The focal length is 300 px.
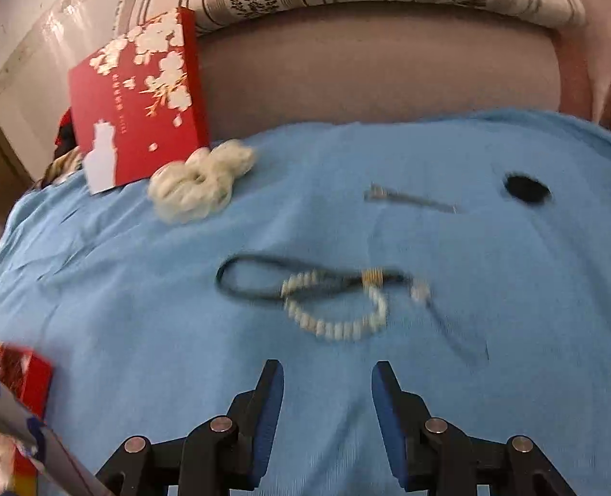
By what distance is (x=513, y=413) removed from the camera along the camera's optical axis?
115 mm

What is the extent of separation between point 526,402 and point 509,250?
114 millimetres

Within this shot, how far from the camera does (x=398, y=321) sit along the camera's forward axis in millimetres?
173

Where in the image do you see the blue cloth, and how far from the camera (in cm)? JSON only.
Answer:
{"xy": [547, 345], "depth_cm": 13.3}

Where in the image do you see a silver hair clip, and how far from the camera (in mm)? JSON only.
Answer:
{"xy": [408, 198], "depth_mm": 243}

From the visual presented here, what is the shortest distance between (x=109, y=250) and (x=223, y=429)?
29.5cm

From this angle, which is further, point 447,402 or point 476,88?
point 476,88

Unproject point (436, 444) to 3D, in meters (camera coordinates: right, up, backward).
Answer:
(0.034, -0.050, -0.058)

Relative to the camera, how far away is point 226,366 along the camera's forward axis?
0.567 feet

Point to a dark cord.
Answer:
(334, 284)

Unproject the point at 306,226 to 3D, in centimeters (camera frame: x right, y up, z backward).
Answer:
(0.1, 1.8, -23.8)

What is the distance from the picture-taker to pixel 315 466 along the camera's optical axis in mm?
125

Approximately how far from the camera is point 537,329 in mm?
141

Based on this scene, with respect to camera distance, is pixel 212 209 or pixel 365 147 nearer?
pixel 212 209

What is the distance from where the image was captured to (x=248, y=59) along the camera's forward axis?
0.367 m

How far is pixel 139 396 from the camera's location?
0.551ft

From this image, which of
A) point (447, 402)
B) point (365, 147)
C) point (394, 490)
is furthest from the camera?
point (365, 147)

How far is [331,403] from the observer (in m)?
0.148

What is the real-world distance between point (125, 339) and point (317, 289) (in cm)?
16.3

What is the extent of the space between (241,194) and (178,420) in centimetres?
21.3
